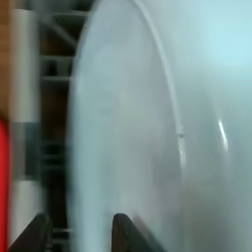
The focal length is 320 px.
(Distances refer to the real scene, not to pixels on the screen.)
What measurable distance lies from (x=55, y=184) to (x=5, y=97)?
0.084 m

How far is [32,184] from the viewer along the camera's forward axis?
0.154 metres

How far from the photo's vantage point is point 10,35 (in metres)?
0.273

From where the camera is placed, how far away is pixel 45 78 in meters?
0.254

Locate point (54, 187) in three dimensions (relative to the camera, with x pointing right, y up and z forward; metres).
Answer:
(-0.055, -0.047, 0.243)

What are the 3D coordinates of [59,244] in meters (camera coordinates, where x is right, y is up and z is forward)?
(-0.048, -0.085, 0.230)

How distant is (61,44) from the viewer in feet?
0.876

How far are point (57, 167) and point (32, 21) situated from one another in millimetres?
115

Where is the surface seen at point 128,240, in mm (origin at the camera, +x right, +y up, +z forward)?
(0, -26, 76)

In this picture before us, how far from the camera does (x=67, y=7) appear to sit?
0.264m

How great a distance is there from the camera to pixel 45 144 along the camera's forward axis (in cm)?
24.7

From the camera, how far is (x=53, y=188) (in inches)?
9.56

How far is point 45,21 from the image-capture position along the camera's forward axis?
0.252 meters

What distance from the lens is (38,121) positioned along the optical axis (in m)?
0.167
